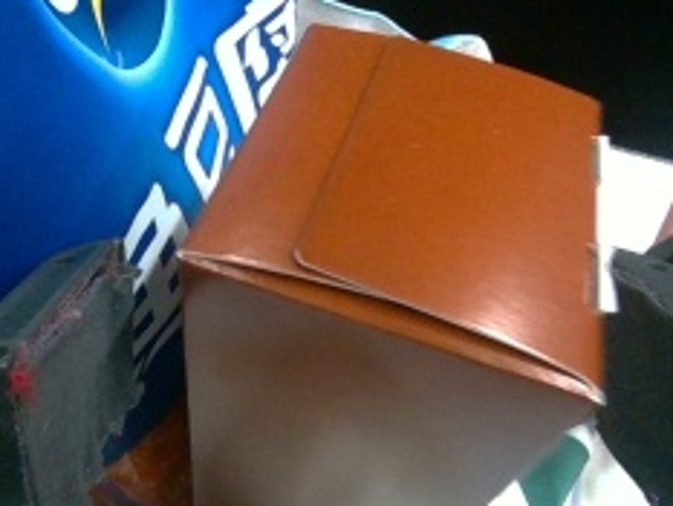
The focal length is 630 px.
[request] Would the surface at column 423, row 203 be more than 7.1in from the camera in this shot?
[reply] No.
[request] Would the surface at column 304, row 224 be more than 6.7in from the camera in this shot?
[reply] No.
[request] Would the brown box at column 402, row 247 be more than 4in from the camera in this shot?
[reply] No.
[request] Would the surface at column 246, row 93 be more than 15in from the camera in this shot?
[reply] No.
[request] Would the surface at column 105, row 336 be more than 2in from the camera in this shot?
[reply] Yes.
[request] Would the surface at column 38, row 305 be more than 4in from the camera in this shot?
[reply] No.
